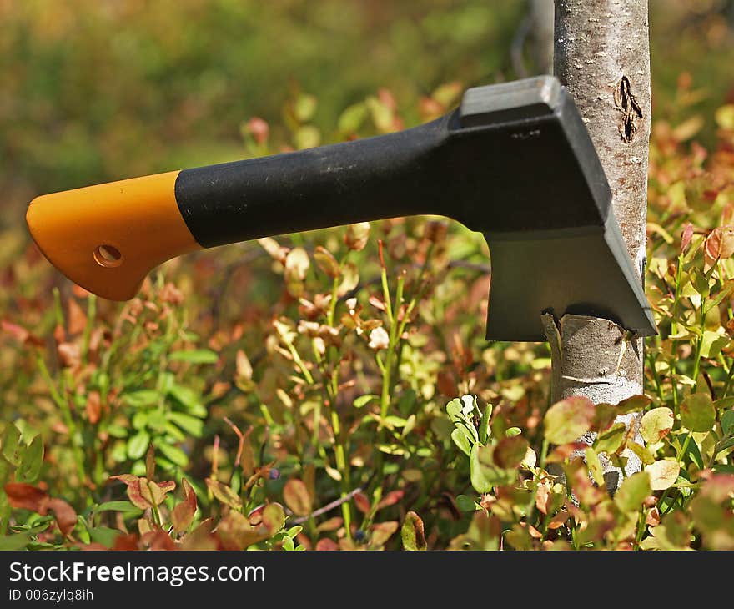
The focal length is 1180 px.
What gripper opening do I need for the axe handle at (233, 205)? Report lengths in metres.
0.029 metres.

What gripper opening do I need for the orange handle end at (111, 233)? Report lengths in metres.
0.047 metres.

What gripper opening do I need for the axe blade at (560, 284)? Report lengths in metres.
0.056 metres.

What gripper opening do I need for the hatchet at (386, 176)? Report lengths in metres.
0.084 metres.

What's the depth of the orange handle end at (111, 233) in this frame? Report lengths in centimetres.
47.8 centimetres.

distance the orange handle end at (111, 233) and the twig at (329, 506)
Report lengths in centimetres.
15.7 centimetres.

